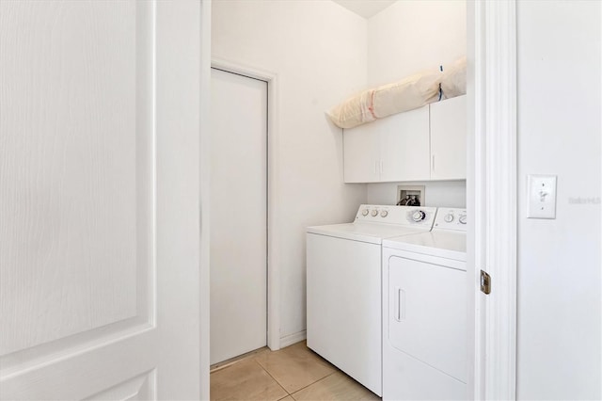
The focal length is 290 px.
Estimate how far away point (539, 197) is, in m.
0.766
